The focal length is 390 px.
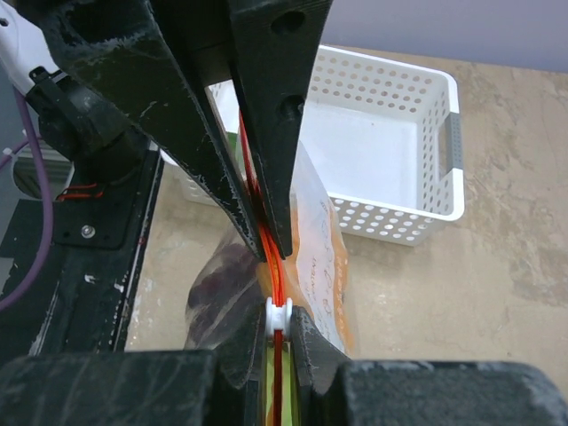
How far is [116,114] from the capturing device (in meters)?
0.347

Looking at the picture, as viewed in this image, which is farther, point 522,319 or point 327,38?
point 327,38

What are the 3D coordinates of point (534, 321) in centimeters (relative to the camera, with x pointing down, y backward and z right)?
(11.8, -41.1, 27.2)

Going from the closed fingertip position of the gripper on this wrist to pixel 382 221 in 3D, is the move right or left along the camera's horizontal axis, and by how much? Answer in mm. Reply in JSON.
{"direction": "right", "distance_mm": 100}

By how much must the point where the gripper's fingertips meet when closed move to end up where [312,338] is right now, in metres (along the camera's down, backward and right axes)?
(-0.004, 0.043, 0.009)

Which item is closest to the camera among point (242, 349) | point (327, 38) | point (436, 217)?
point (242, 349)

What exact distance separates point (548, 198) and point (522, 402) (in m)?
0.566

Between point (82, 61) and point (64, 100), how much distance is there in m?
0.280

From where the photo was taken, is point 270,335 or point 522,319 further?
point 522,319

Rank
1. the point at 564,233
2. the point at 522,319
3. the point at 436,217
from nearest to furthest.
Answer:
1. the point at 436,217
2. the point at 522,319
3. the point at 564,233

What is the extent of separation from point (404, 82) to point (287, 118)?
16.52 inches

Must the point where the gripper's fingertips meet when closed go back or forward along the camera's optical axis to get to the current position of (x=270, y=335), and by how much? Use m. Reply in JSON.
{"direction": "back", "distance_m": 0.024}

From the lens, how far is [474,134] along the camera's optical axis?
1.759 ft

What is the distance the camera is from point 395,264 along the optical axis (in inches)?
16.75

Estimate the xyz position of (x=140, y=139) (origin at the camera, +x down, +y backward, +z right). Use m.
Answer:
(-0.084, -0.444, -0.165)

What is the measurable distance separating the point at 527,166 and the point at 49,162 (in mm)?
599

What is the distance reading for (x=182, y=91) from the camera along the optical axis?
9.4 cm

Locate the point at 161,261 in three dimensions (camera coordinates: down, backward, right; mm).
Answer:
(50, -401, -128)

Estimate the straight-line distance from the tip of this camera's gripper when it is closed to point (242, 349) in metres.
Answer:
0.055

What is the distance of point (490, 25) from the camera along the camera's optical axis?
585 mm

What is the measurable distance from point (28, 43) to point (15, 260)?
205 mm

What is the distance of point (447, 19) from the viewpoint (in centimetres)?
58.1

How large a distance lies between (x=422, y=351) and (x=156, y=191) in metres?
0.332

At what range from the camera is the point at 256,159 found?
0.405ft

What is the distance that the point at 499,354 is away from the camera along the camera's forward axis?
38.9cm

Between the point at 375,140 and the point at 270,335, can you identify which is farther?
the point at 375,140

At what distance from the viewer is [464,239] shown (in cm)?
45.2
